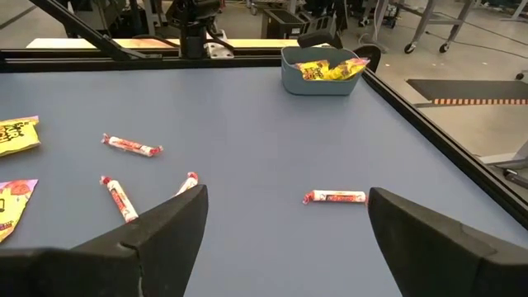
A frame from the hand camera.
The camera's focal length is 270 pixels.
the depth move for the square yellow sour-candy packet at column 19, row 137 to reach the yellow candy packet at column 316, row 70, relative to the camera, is farther
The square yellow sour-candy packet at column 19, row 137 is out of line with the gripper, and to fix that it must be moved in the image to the right.
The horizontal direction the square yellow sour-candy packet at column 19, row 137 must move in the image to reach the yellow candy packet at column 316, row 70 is right.
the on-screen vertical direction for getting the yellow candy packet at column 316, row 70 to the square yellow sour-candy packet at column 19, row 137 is down
